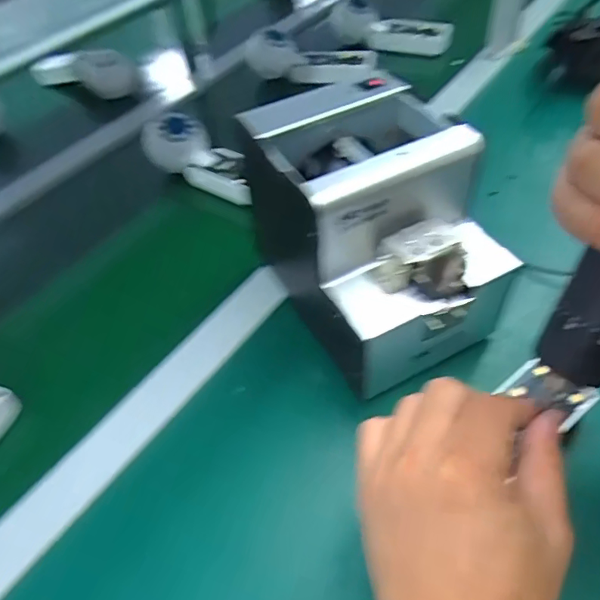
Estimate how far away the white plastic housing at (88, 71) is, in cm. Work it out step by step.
Edges: (31, 74), (140, 74)
True size ≈ 15.8 cm
Size in the image = 140 - 31 = 109 px
Focal length ≈ 510 px
Depth = focal length × true size / size in the image = 510 × 15.8 / 109 = 73.9 cm
